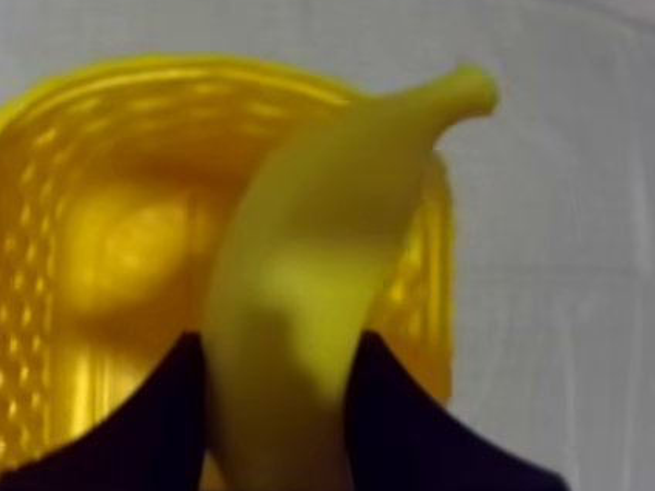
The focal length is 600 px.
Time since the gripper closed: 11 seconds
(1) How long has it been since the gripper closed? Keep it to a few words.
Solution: 11 seconds
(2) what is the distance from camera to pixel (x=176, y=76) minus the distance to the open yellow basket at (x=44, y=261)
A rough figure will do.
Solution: -34 millimeters.
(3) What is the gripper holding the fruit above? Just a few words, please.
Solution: A plastic basket
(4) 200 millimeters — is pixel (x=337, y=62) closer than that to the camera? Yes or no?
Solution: No.
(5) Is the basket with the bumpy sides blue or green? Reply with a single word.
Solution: Yellow
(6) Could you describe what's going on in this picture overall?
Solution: Dark gripper fingers are around a yellow banana, seen from above. Behind it is a yellow basket with a textured side, resting on a pale grey surface. The picture is rather blurry.
